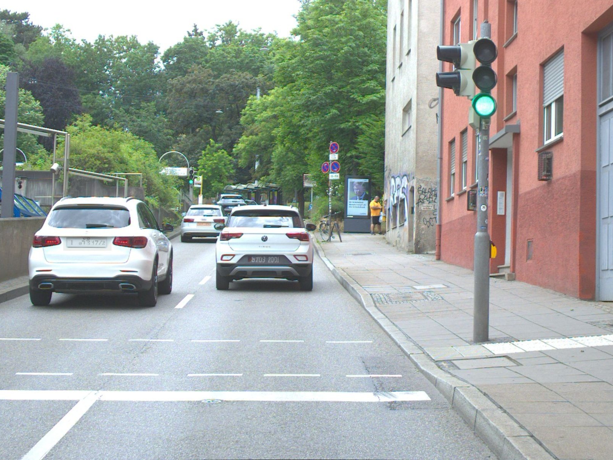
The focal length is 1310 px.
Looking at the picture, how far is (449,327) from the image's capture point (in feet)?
50.8

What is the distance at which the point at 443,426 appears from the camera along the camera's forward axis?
9.06 m

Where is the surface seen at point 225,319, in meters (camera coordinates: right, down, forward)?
(-1.09, 1.19, 17.57)

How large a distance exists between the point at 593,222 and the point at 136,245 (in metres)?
6.30

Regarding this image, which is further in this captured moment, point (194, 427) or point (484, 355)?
point (484, 355)

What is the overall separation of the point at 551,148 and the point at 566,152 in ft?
3.31

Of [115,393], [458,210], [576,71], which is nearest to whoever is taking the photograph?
[115,393]

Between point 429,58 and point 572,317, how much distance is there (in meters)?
23.1

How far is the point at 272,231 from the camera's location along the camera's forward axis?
22.7m

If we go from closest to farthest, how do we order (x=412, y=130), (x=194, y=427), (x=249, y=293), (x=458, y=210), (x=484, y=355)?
(x=194, y=427)
(x=484, y=355)
(x=249, y=293)
(x=458, y=210)
(x=412, y=130)

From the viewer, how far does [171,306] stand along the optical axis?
1948 centimetres

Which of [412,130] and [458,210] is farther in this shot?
[412,130]

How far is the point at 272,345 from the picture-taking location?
14.3m

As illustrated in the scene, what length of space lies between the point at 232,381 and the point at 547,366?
2.79 meters

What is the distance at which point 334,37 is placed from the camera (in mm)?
60884

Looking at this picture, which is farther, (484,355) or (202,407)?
(484,355)

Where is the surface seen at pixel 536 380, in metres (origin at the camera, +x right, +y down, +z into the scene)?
(1.83, 1.19, 10.46)

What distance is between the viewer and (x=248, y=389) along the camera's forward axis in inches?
435

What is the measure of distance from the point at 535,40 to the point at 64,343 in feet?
36.7

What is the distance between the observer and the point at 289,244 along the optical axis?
22.8 meters

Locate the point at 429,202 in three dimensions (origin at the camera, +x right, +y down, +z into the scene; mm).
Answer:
(3517, -783, 37676)

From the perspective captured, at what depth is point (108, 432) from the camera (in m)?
8.77

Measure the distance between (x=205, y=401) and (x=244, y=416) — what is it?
30.0 inches
